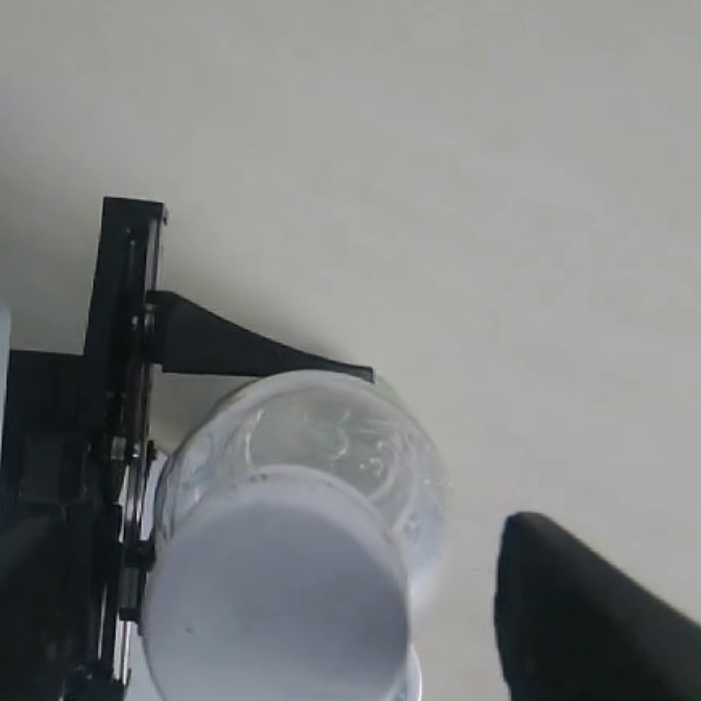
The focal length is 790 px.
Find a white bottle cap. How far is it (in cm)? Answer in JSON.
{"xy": [275, 621], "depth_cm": 11.3}
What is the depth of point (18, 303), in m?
0.38
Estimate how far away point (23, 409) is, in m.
0.24
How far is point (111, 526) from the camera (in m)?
0.25
